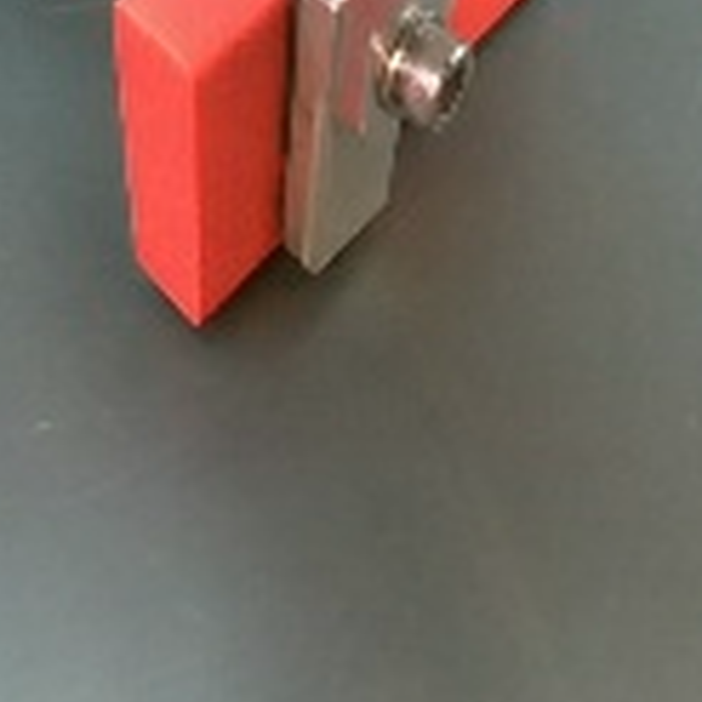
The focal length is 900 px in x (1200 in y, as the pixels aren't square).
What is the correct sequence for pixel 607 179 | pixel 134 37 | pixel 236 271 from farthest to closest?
1. pixel 607 179
2. pixel 236 271
3. pixel 134 37

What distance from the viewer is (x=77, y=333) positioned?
0.141 meters

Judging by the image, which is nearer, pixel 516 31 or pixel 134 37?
pixel 134 37

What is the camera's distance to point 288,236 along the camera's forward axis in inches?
5.60

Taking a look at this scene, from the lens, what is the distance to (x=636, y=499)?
0.137 m

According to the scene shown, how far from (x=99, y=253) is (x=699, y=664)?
101 millimetres

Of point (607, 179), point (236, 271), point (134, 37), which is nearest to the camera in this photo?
point (134, 37)

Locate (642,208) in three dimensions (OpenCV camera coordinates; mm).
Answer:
(50, -19, 163)

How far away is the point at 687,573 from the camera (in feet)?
0.434

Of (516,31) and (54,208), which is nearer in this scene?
(54,208)

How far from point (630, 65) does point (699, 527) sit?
0.247ft

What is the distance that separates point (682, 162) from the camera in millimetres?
169

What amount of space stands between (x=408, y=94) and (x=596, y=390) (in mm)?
49

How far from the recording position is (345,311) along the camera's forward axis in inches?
5.82

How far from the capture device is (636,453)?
140mm

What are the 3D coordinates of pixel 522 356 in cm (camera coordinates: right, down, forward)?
(2.7, 0.1, 14.7)

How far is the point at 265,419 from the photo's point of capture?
0.137m

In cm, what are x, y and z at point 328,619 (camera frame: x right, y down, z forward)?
(-0.3, 2.8, 12.4)

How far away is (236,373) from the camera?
0.140m

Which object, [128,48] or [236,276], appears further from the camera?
[236,276]

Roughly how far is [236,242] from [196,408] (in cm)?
2.0

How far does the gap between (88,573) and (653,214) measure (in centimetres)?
10.6
